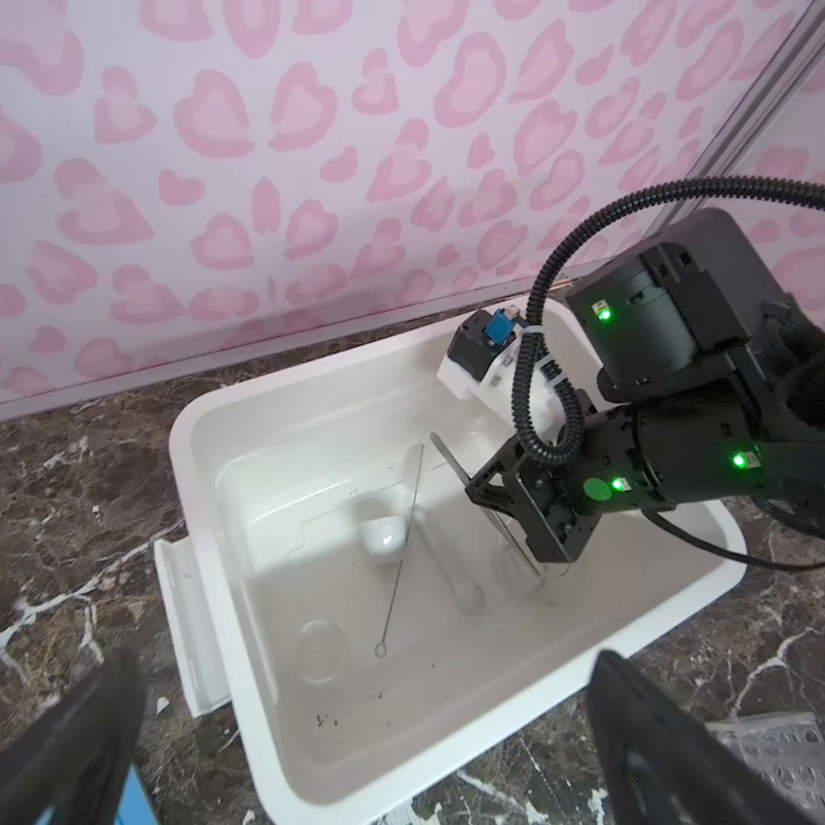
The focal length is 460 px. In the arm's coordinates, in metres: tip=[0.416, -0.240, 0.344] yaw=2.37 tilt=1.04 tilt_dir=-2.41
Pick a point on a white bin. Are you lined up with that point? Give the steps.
White bin: pixel (293, 448)
Where the gripper would land, going straight down: (307, 715)
Gap right in the image ≈ -0.024 m
Gap up in the image ≈ 0.177 m
Image right, in the arm's axes = (cos(yaw), sin(yaw)) = (cos(2.37), sin(2.37)) = (-0.717, 0.697)
Image up, in the arm's axes = (-sin(yaw), cos(yaw)) = (-0.697, -0.717)
Move = gap right × image right + gap up × image up = -0.024 × (-0.717, 0.697) + 0.177 × (-0.697, -0.717) = (-0.106, -0.144) m
New position = tip + move = (0.416, -0.240) + (-0.106, -0.144) = (0.310, -0.384) m
Length of the move = √((-0.106)² + (-0.144)²) = 0.179 m
Lined up (within 0.02 m)? 0.179 ≥ 0.02, so no
